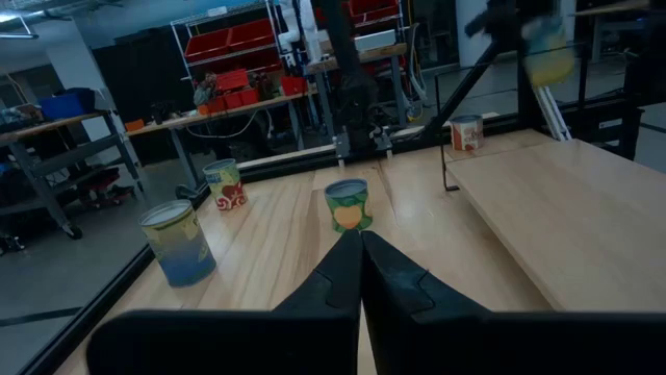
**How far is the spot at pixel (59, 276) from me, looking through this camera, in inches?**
89.8in

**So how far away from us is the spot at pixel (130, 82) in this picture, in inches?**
154.3in

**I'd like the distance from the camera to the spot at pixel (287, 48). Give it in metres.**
2.486m

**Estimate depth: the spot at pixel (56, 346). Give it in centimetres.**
37.8cm

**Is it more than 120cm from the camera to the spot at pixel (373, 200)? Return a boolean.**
false

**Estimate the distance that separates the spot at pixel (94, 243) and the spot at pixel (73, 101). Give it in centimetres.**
136.8cm

